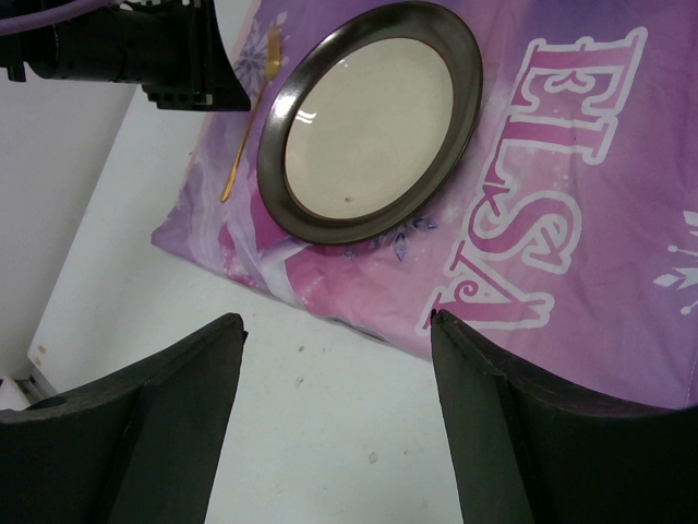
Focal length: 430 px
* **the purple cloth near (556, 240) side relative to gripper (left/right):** Right
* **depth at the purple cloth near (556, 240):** 0.267 metres
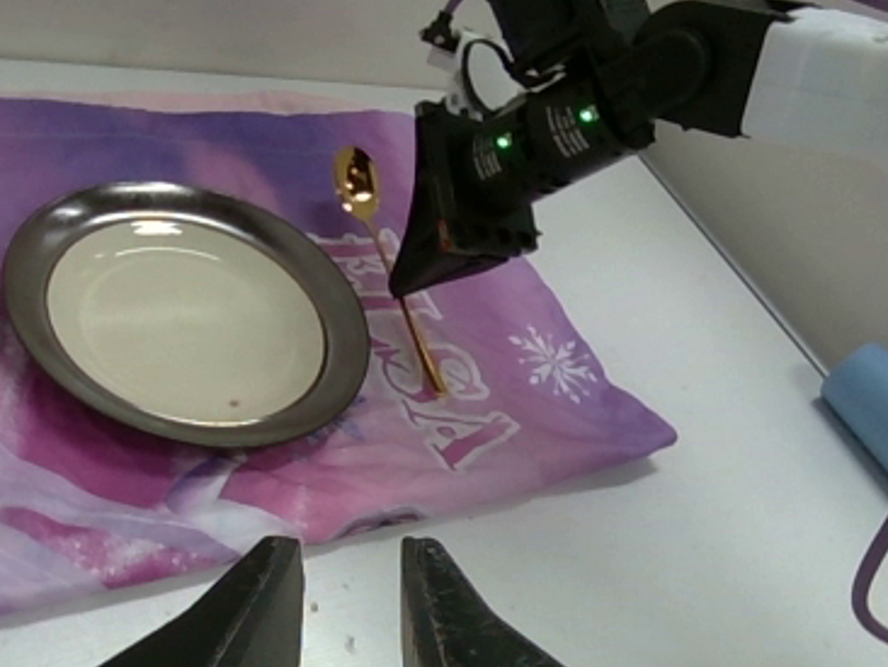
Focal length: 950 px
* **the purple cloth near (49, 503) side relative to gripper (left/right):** Left
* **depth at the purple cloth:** 0.474 metres
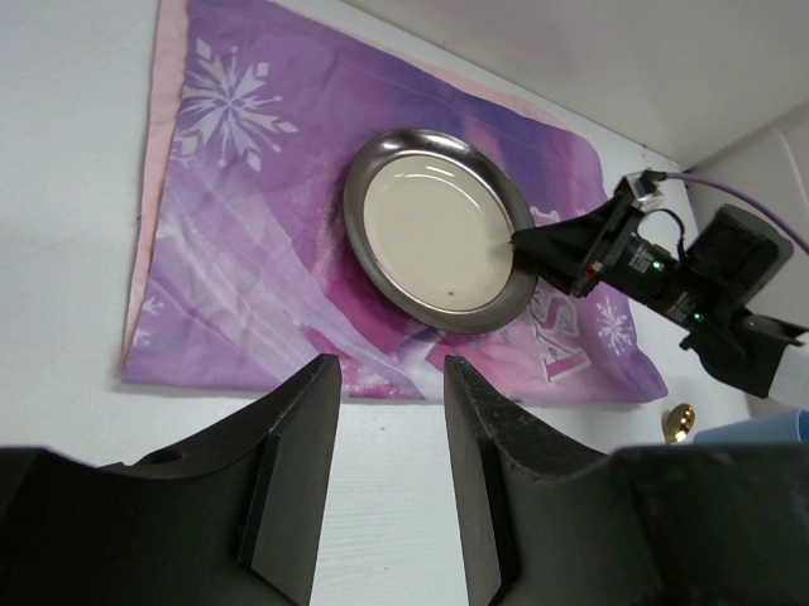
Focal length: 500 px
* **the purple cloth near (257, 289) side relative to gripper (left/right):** Left
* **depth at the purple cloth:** 0.389 metres
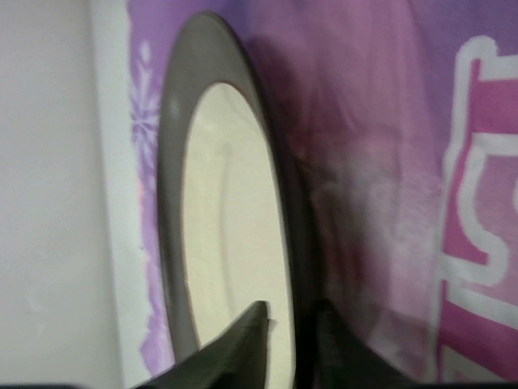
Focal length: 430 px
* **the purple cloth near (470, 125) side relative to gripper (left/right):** Right
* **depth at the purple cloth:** 0.112 metres
